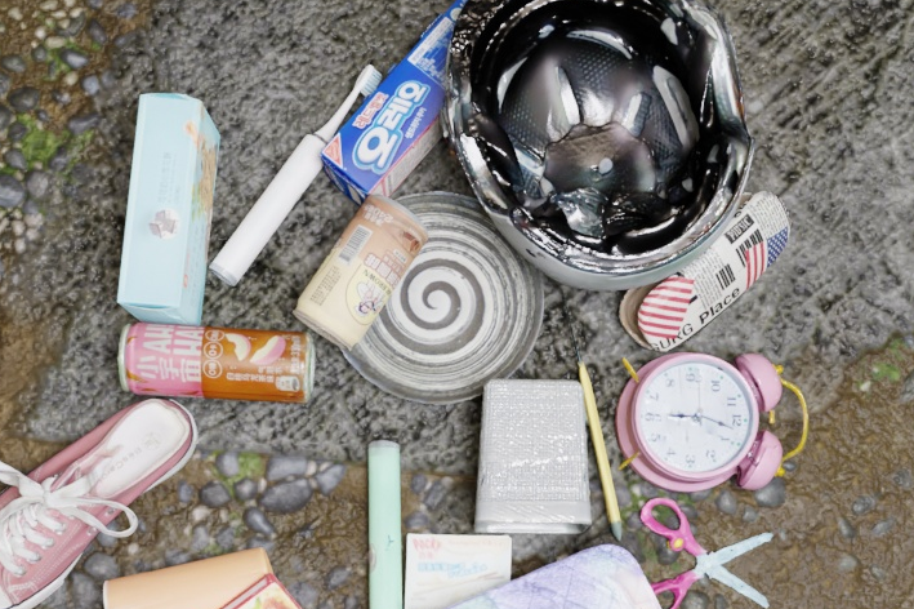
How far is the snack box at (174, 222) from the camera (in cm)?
95.2
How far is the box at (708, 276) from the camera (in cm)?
97.0
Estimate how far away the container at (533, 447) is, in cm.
94.2
